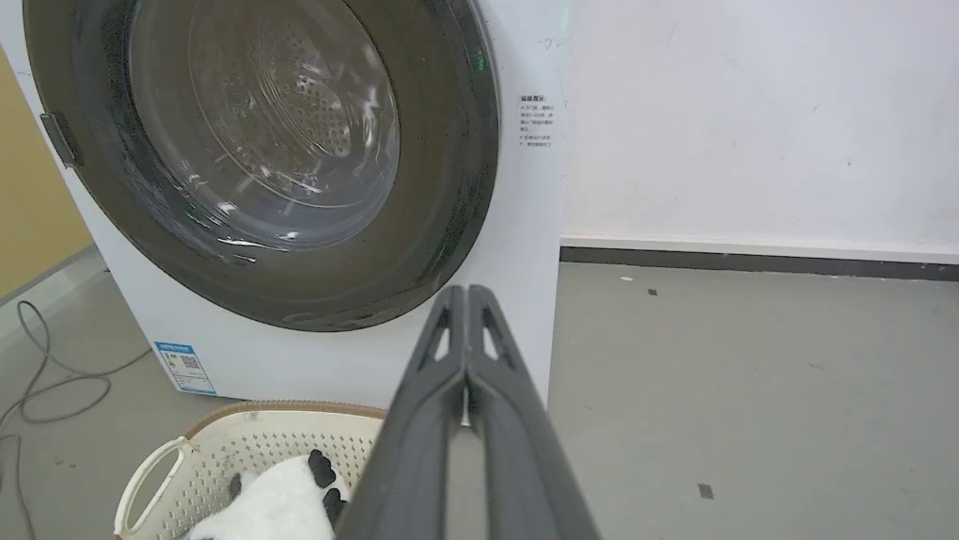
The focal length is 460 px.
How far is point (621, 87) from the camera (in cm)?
87.0
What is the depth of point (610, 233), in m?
1.040
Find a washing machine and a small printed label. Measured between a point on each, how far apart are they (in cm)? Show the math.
Washing machine: pixel (294, 90), depth ≈ 49.4 cm
Small printed label: pixel (537, 109), depth ≈ 41.4 cm
Offset across the image ≈ 25.2 cm
Depth offset = 49.4 - 41.4 = 8.0 cm
Distance = sqrt(offset across the image^2 + depth offset^2) = sqrt(25.2^2 + 8.0^2) = 26.4 cm
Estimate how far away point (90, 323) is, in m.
1.024
